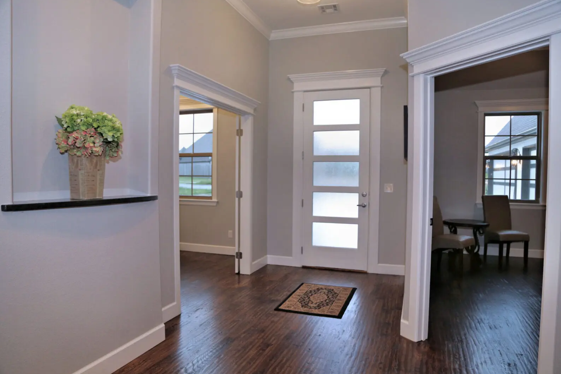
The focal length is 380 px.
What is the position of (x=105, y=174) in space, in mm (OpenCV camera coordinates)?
(-1234, -86, 2678)

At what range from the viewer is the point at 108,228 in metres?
2.37

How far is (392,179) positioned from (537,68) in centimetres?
289

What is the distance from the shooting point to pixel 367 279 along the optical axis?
4.52 meters

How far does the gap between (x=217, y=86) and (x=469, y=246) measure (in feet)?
12.1

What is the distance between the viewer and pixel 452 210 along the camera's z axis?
608 cm

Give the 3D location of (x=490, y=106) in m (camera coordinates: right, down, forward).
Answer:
(3.25, -1.25, 5.87)

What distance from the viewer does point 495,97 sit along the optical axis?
5.86 m

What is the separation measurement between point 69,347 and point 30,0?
6.48 ft

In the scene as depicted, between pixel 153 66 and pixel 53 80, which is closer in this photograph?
pixel 53 80

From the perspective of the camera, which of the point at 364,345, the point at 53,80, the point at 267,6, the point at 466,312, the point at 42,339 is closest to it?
the point at 42,339

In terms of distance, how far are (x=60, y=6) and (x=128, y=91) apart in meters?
0.69

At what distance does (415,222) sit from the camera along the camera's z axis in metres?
2.81

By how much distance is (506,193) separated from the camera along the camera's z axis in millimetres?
5988

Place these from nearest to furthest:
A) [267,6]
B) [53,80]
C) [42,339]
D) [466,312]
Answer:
[42,339], [53,80], [466,312], [267,6]

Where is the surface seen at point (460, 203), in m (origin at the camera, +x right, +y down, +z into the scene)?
(2.87, 0.26, 6.03)

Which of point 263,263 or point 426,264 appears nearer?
point 426,264

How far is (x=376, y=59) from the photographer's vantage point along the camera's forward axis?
4.81 m

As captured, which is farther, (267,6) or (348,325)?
(267,6)

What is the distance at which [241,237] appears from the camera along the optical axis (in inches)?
186

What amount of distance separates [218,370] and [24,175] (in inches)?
64.6

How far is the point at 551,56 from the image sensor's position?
197 centimetres

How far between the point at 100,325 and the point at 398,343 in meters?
2.05
